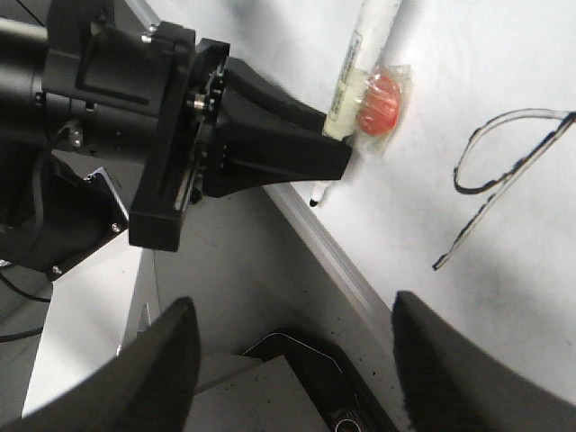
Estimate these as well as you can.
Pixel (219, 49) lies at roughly 22.3 cm from the camera.
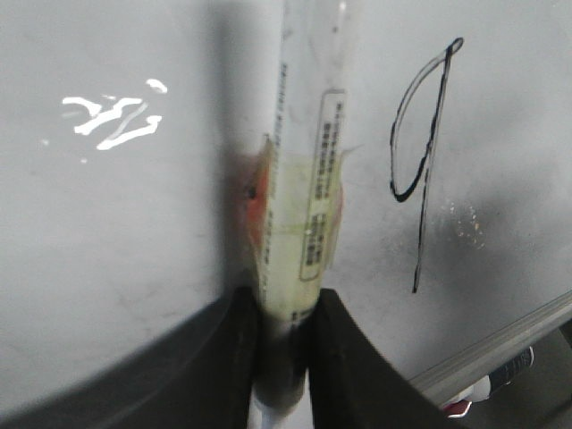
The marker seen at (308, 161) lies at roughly 9.2 cm from the camera.
